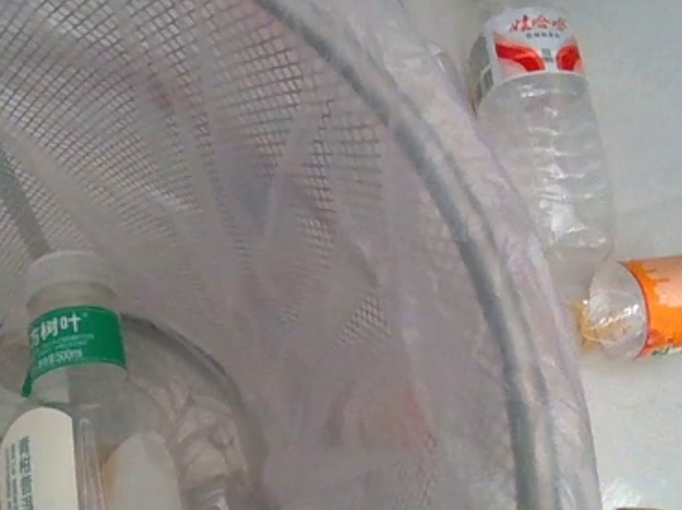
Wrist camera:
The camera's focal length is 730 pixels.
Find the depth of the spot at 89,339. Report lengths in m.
The spot at 89,339 sits about 0.297 meters away.

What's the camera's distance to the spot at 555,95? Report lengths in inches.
I'd estimate 17.8 inches.

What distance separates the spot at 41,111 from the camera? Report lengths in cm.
It's 23.3 centimeters away.

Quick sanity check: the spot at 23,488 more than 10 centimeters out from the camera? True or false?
true

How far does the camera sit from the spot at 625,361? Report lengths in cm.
It's 45.3 centimeters away.

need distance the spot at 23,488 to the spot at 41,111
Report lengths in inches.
Straight line: 5.4 inches.

